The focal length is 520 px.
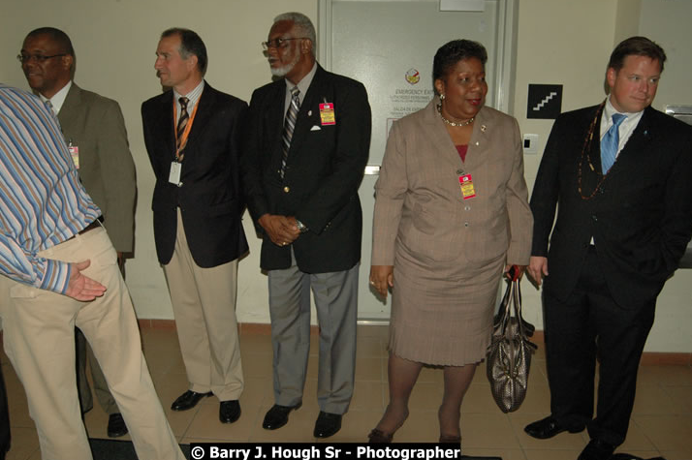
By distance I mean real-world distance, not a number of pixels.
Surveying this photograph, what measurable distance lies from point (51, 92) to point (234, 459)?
1.99 meters

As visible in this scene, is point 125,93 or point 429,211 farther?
point 125,93

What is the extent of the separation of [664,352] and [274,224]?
284 centimetres

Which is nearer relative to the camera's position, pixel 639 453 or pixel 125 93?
pixel 639 453

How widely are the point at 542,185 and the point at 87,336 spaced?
6.83 feet

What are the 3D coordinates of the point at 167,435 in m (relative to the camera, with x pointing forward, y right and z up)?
(2.07, -0.70, -0.81)

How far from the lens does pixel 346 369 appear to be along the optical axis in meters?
2.70

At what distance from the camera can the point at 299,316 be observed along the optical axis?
108 inches

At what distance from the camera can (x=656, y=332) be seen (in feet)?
11.6

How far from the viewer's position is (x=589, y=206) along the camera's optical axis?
2330 millimetres

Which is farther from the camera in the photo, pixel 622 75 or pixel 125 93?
pixel 125 93

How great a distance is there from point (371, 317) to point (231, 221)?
69.0 inches

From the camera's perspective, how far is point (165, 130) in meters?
2.72

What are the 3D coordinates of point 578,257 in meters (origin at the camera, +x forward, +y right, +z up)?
(2.38, 1.06, -0.12)

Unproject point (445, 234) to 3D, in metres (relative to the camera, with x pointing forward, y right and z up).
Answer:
(2.27, 0.43, -0.02)

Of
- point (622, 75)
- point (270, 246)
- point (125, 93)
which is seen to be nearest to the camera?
point (622, 75)

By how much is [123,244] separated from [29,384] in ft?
2.94

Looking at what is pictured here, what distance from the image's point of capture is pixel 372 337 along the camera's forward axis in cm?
396

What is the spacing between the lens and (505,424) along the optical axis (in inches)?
110

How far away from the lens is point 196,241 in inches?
105

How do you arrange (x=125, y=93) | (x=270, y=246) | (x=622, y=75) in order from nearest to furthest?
(x=622, y=75)
(x=270, y=246)
(x=125, y=93)

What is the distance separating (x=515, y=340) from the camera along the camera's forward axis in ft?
8.01

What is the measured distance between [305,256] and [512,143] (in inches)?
42.8
